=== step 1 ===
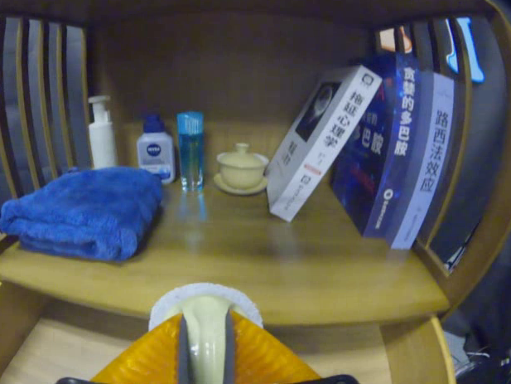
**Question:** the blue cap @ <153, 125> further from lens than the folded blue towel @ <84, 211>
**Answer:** Yes.

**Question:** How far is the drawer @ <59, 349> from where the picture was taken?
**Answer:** Seen from the camera, the drawer @ <59, 349> lies at a depth of 22.2 centimetres.

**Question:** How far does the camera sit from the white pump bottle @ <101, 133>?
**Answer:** The white pump bottle @ <101, 133> has a depth from the camera of 38.5 centimetres.

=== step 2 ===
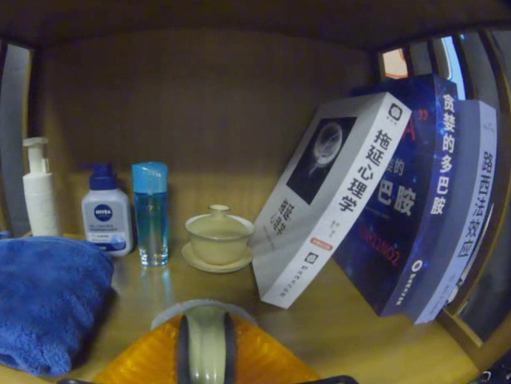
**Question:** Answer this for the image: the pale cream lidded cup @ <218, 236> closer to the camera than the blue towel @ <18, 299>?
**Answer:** No.

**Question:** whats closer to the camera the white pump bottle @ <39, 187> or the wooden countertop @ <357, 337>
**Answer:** Of the wooden countertop @ <357, 337> and the white pump bottle @ <39, 187>, the one nearer the lens is the wooden countertop.

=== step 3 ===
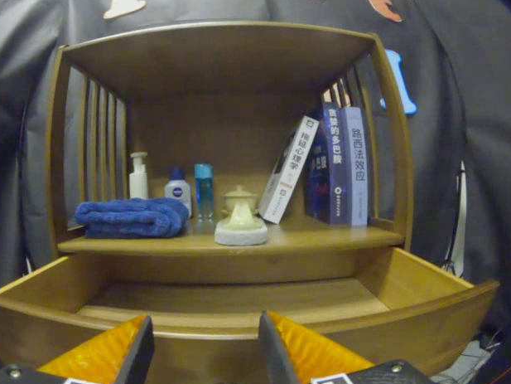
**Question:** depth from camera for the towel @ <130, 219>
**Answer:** The camera depth at the towel @ <130, 219> is 37.9 centimetres.

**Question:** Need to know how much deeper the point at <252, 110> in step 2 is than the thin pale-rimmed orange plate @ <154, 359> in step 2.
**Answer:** The depth gap between the thin pale-rimmed orange plate @ <154, 359> in step 2 and the farther point at <252, 110> in step 2 is 28.9 centimetres.

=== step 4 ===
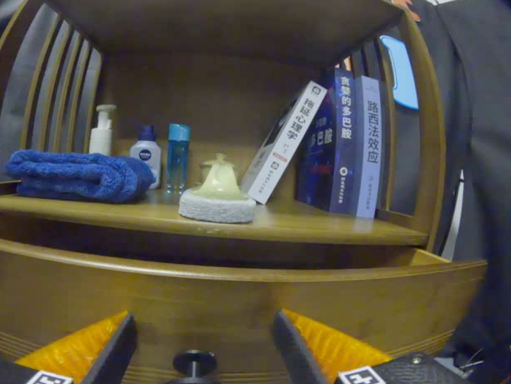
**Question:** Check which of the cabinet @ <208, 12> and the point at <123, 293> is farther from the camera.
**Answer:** Of the two, the cabinet @ <208, 12> and the point at <123, 293>, the farther is the cabinet @ <208, 12>.

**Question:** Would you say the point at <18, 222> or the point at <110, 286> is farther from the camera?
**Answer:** Looking at the point at <18, 222> and the point at <110, 286>, the one further back is the point at <18, 222>.

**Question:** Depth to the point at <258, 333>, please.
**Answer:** The camera depth at the point at <258, 333> is 13.7 centimetres.

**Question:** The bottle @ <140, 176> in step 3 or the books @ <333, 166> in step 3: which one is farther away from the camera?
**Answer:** Between the bottle @ <140, 176> in step 3 and the books @ <333, 166> in step 3, the greater distance from the camera belongs to the bottle.

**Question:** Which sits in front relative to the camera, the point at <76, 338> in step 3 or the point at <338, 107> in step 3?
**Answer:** The nearer to the camera, of the point at <76, 338> in step 3 and the point at <338, 107> in step 3, is the point at <76, 338> in step 3.

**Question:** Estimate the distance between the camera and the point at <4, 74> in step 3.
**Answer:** The photo places the point at <4, 74> in step 3 at a depth of 48.1 centimetres.

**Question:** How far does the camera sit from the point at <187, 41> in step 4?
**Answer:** The distance between the lens and the point at <187, 41> in step 4 is 48.6 centimetres.

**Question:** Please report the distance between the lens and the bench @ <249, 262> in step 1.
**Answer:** Relative to the camera, the bench @ <249, 262> in step 1 sits at a depth of 27.7 centimetres.

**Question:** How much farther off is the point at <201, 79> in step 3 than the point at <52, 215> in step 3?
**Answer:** The difference in camera distance, the point at <201, 79> in step 3 minus the point at <52, 215> in step 3, is 25.7 centimetres.

